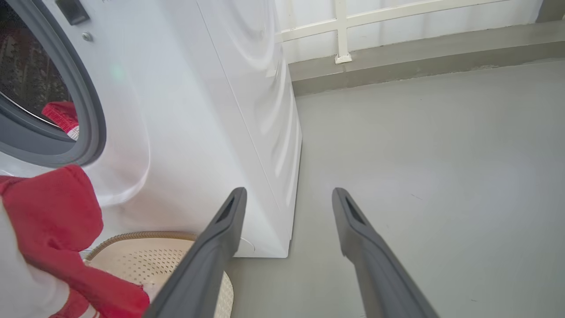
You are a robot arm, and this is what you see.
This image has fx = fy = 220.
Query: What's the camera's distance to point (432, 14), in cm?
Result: 76 cm
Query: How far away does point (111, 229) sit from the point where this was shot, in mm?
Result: 344 mm
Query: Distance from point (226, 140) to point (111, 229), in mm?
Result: 287 mm
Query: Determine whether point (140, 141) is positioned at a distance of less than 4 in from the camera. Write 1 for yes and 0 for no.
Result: 0
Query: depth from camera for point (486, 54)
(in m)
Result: 0.65 m
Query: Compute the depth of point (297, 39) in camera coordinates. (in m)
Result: 0.83 m
